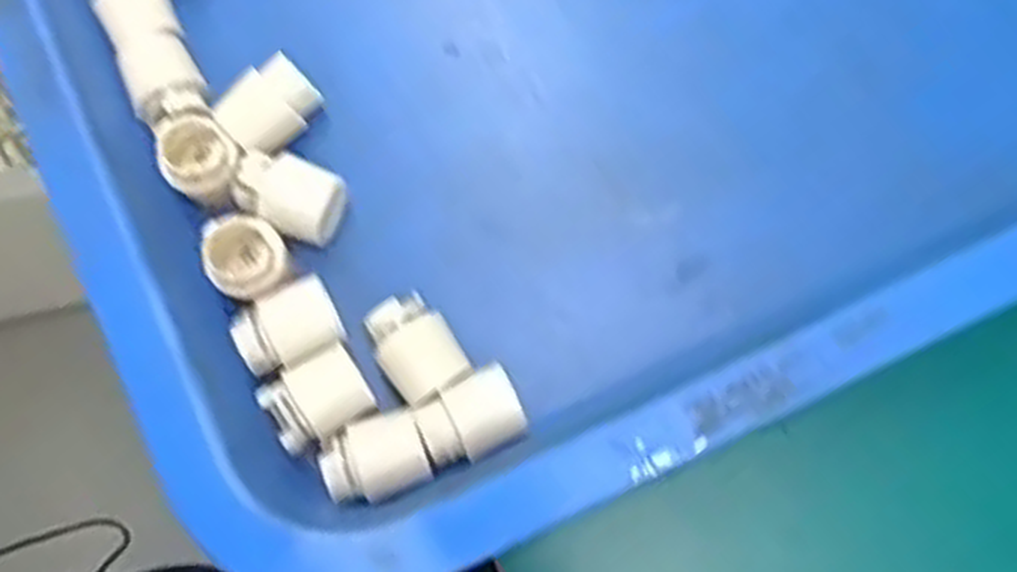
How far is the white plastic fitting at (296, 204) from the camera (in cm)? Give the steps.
Edge pixels: (237, 170), (342, 219)
Physical size ≈ 3.2 cm
Size in pixels = sqrt((342 - 237)^2 + (219 - 170)^2) = 116 px
Focal length ≈ 1080 px
Distance = focal length * physical size / size in pixels = 1080 * 3.2 / 116 = 29.8 cm
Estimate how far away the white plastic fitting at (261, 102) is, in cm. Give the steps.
Edge pixels: (233, 139), (303, 73)
Physical size ≈ 2.7 cm
Size in pixels = sqrt((303 - 233)^2 + (139 - 73)^2) = 96 px
Distance = focal length * physical size / size in pixels = 1080 * 2.7 / 96 = 30.4 cm
